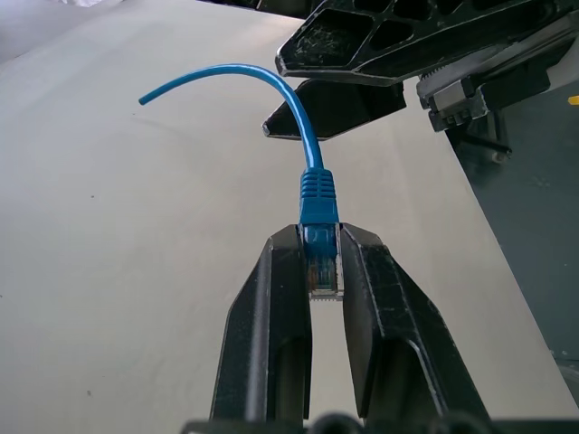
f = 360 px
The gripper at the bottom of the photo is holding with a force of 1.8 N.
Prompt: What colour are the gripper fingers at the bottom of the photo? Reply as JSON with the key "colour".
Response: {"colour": "black"}

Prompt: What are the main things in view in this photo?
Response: A short blue cable with a clear plug, black gripper fingers, another black robotic gripper and a pale table are in view.

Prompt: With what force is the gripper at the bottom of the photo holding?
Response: 1.8 N

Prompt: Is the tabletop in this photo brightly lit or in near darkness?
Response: The tabletop is brightly lit.

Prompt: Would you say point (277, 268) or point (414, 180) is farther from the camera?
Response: point (414, 180)

